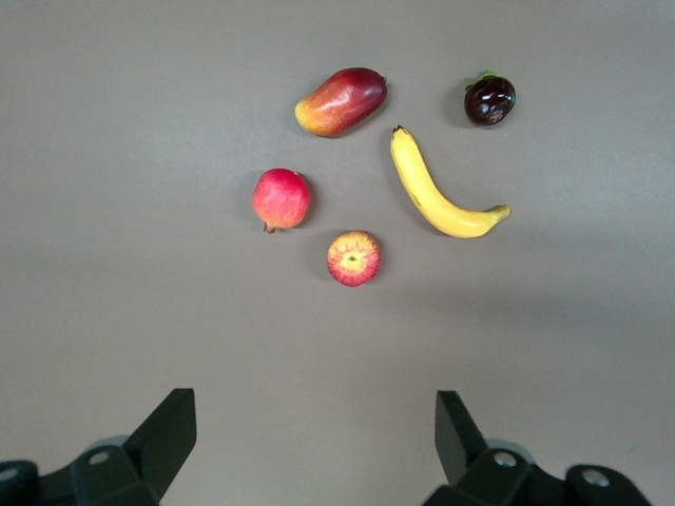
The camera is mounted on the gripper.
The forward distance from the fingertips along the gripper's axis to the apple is 36.9 centimeters.
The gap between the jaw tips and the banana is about 42.6 centimeters.
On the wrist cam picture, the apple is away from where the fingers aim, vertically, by 2.8 centimeters up.
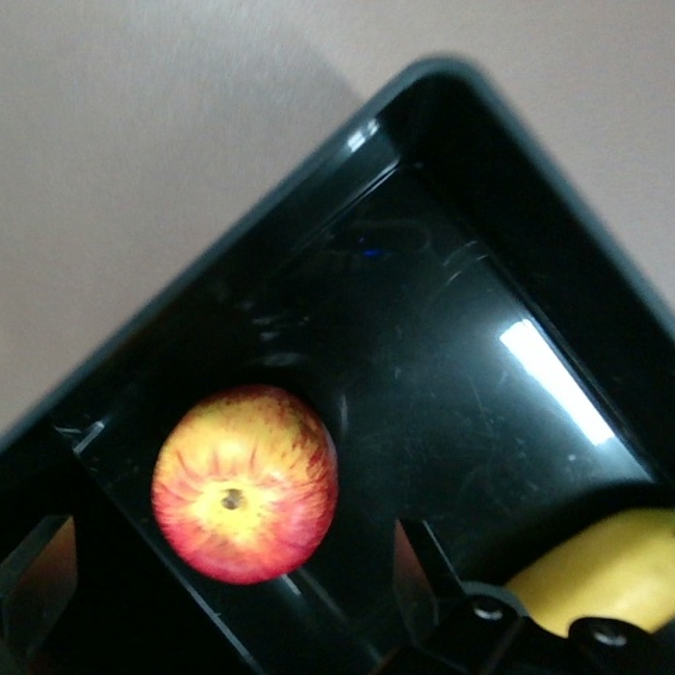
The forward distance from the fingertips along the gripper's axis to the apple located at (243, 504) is 3.3 centimeters.
